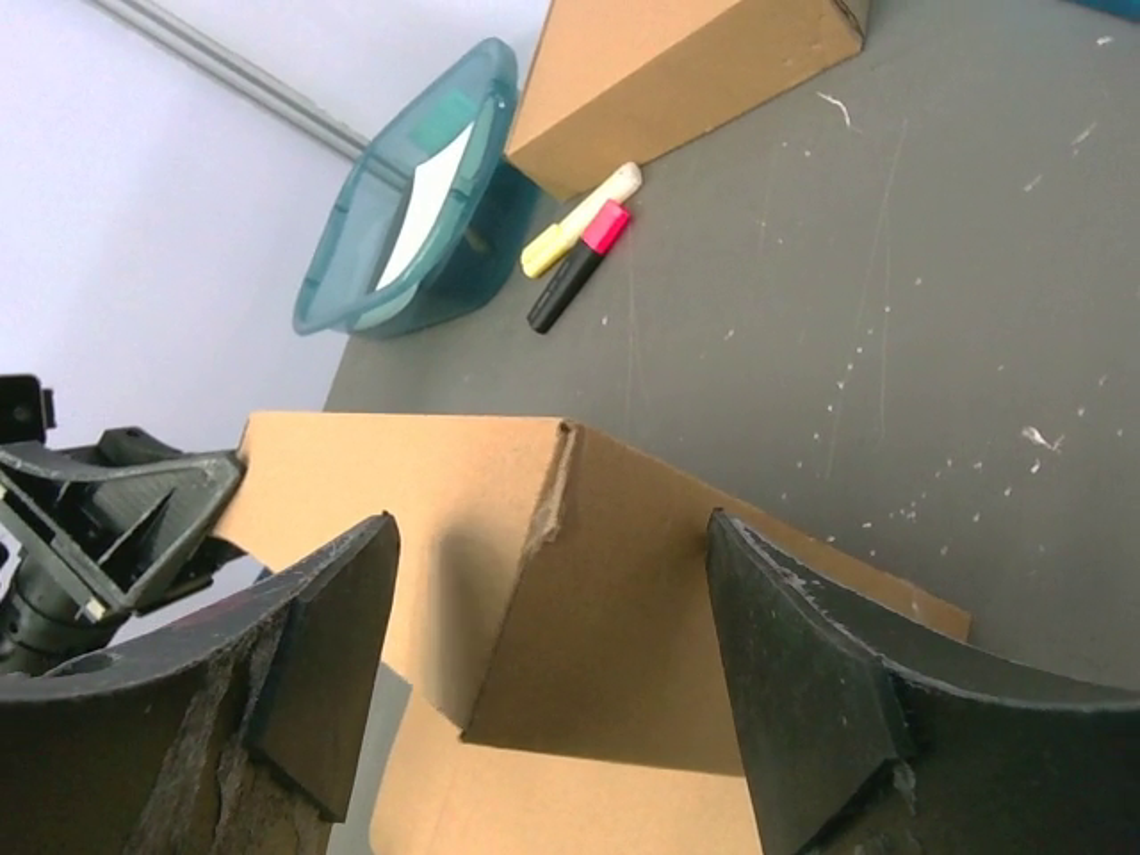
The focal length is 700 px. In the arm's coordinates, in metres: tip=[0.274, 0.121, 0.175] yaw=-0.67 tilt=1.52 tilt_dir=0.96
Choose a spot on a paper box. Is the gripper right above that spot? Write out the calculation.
Paper box: at (635, 79)
Going straight down, the gripper lands at: (552, 528)
Error right in the image ≈ -0.034 m (as if seen from straight overhead; perspective puts the point's pixel right of the landing spot)
Error up in the image ≈ 0.354 m
Image right, in the arm's axes = (cos(yaw), sin(yaw)) = (cos(-0.67), sin(-0.67)) = (0.784, -0.621)
Image up, in the arm's axes = (-sin(yaw), cos(yaw)) = (0.621, 0.784)
Move = error right * image right + error up * image up = -0.034 * (0.784, -0.621) + 0.354 * (0.621, 0.784) = (0.193, 0.299) m
Goal = tip + move = (0.274, 0.121) + (0.193, 0.299) = (0.467, 0.420) m
Distance to move = sqrt(0.193^2 + 0.299^2) = 0.356 m
Lined up (within 0.02 m)? 0.356 >= 0.02, so no
